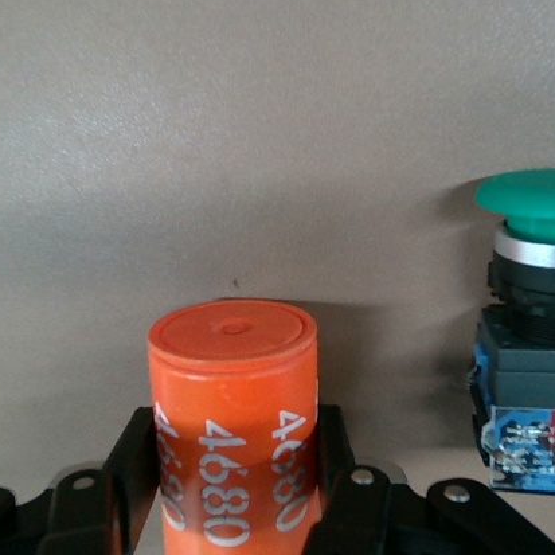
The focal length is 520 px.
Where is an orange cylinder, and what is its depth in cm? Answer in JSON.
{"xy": [233, 363], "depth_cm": 12.4}
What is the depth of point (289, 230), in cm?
15.5
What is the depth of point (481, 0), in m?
0.132
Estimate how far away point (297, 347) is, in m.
0.130
